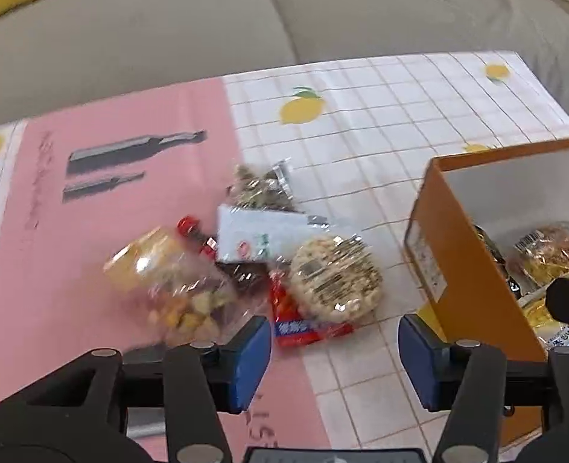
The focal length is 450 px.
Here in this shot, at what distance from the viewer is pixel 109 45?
2.180 feet

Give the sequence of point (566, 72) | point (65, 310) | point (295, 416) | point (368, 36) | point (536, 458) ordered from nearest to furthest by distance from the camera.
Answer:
1. point (536, 458)
2. point (295, 416)
3. point (65, 310)
4. point (368, 36)
5. point (566, 72)

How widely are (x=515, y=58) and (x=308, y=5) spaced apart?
0.387 meters

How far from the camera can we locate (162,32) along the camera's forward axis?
68.4 cm

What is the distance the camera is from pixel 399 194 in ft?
1.530

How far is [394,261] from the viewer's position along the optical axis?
0.416 metres

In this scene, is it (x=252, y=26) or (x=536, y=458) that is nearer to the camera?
(x=536, y=458)

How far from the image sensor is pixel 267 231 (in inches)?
15.99

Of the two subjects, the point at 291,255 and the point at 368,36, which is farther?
the point at 368,36

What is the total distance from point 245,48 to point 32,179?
376 millimetres

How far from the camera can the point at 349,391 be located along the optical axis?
341 millimetres

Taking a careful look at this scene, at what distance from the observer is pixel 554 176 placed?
1.286ft

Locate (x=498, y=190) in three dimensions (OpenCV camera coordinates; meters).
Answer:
(0.197, -0.037, 0.384)

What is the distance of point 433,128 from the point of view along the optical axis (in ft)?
1.762

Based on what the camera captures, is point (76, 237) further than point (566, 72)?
No

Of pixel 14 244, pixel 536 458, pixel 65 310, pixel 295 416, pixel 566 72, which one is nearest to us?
pixel 536 458

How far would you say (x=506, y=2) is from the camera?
30.47 inches

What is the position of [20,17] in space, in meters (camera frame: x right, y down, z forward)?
(-0.573, -0.439, 0.757)

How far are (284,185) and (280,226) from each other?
0.053 meters

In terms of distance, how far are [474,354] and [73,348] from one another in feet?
1.193

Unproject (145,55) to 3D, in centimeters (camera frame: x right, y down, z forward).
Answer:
(-22.4, -27.2, 64.6)

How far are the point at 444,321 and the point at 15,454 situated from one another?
35.8 centimetres

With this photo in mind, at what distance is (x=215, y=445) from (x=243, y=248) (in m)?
0.327
